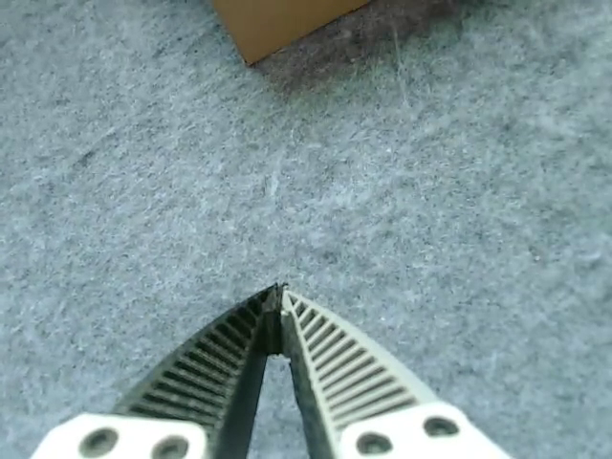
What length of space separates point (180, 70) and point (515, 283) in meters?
0.159

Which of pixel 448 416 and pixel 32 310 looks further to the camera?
pixel 32 310

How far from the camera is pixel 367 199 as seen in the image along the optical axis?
15.7cm

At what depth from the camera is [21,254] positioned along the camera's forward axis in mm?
187

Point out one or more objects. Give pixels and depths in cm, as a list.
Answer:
- box (277, 25): 16.9 cm

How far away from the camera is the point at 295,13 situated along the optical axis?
0.167 meters

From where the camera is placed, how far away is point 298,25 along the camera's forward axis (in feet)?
0.568

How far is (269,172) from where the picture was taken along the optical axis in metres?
0.168

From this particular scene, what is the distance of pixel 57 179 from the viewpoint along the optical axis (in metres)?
0.192

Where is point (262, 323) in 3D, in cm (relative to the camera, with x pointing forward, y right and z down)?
(11.5, -1.1, 2.5)

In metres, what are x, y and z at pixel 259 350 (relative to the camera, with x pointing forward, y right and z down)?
(0.109, -0.012, 0.031)

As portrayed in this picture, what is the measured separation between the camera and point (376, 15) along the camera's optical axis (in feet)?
0.573

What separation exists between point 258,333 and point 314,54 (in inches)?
4.72

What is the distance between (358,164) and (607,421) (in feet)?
0.364

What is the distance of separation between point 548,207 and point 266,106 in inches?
4.34

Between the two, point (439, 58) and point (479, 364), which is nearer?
point (479, 364)

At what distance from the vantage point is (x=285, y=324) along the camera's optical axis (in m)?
0.117

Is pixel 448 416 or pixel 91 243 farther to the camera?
pixel 91 243
